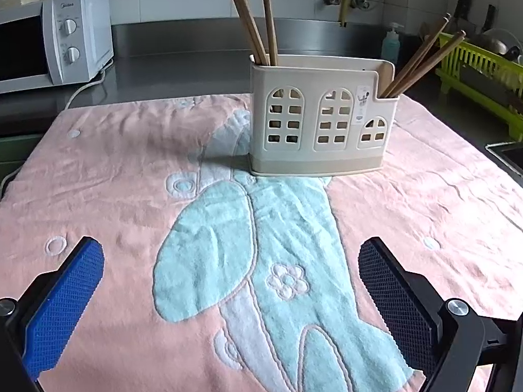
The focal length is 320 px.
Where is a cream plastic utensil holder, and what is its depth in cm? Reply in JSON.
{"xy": [320, 120], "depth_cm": 37.2}
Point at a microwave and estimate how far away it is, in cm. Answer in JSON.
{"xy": [57, 41], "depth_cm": 70.1}
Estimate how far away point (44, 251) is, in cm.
28.0
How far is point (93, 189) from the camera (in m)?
0.376
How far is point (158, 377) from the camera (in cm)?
18.3
